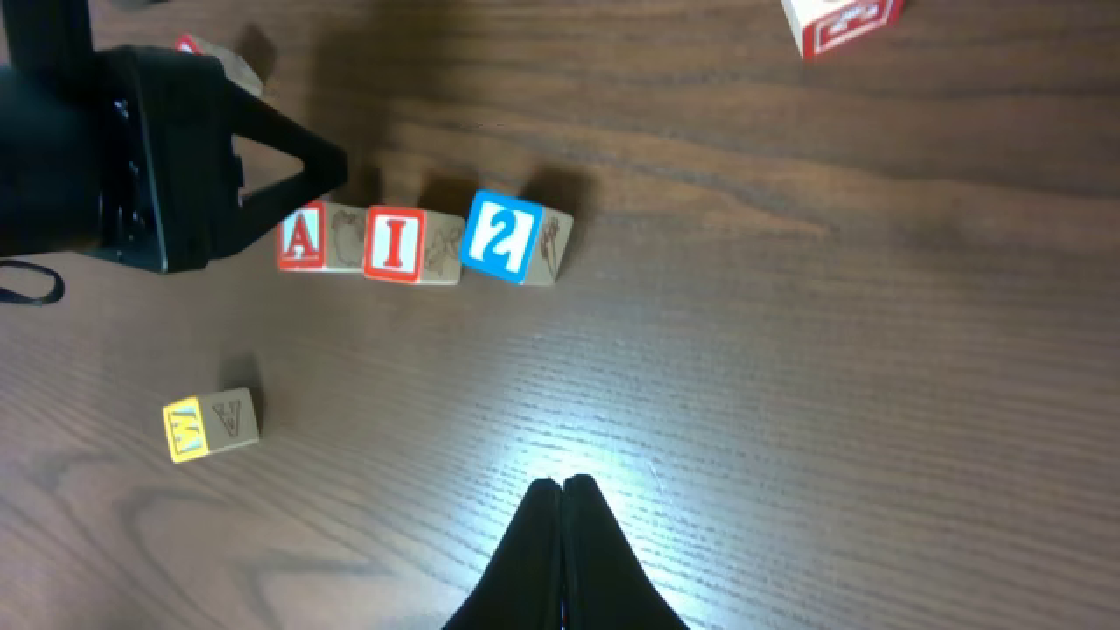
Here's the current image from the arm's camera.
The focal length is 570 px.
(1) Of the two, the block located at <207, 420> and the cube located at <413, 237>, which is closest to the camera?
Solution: the cube
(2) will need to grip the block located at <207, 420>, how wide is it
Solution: 2.9 cm
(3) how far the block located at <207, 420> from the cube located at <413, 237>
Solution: 15.7 cm
